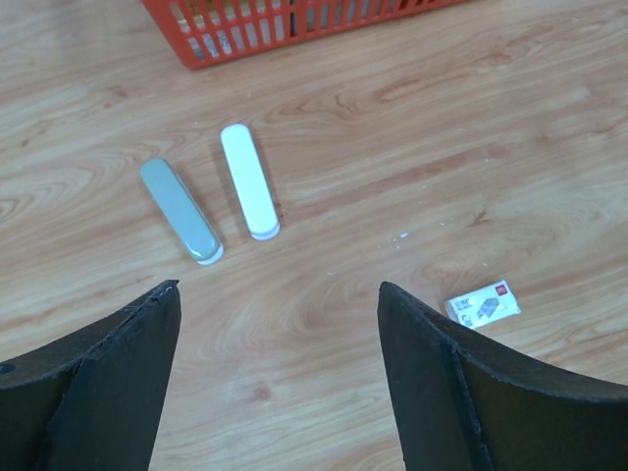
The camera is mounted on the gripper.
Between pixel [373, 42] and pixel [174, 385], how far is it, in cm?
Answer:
The 3D distance between pixel [174, 385] and pixel [373, 42] comes to 40.7 centimetres.
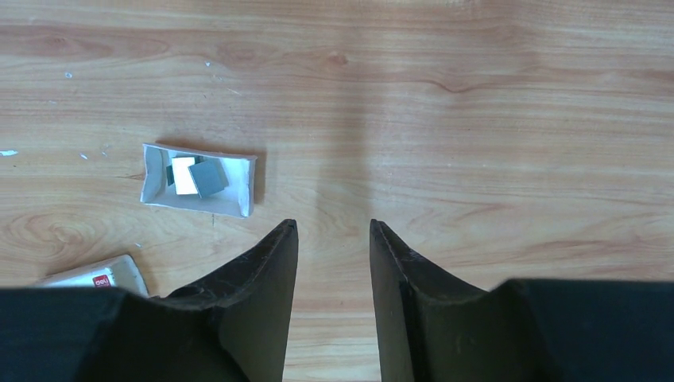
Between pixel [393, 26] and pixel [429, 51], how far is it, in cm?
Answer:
The 3D distance between pixel [429, 51] and pixel [393, 26] comes to 2.2 centimetres.
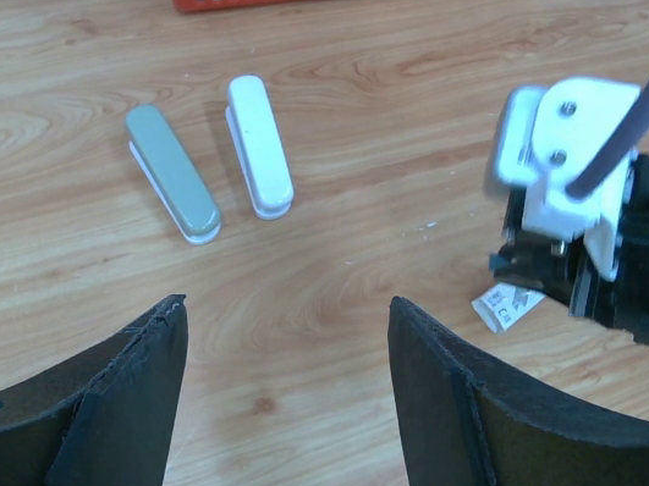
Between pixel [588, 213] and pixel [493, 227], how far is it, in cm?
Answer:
The 3D distance between pixel [493, 227] and pixel [588, 213] comes to 28.0 centimetres.
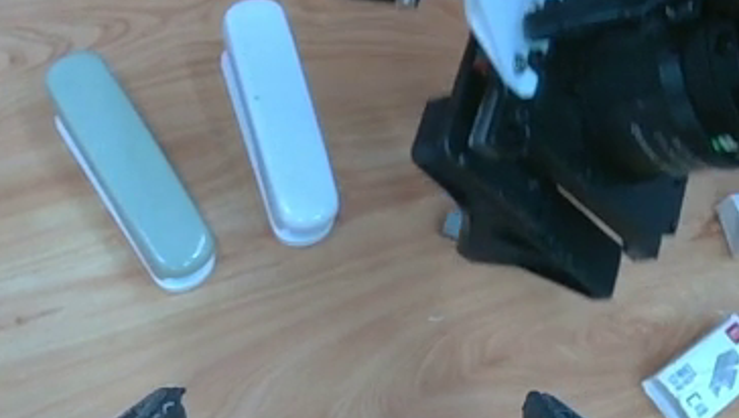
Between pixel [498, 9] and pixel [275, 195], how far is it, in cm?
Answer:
The 3D distance between pixel [275, 195] and pixel [498, 9] comes to 16.1 centimetres.
